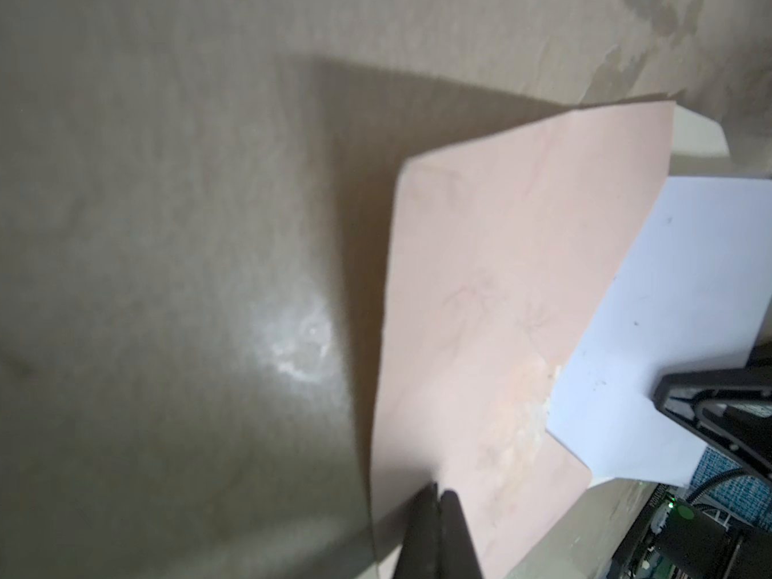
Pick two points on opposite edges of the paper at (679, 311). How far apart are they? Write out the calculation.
Real size ≈ 12.9 cm
Endpoints: (600, 480), (742, 179)
Apparent size = √((742 - 600)² + (480 - 179)²) = 333 px
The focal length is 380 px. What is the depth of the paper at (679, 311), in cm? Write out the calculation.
Depth = focal length × real size / apparent size = 380 × 12.9 / 333 = 14.7 cm
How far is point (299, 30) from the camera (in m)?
0.043
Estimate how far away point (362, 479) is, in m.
0.076
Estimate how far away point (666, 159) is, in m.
0.121
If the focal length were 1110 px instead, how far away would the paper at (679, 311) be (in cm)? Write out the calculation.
Depth = focal length × real size / apparent size = 1110 × 12.9 / 333 = 43.0 cm
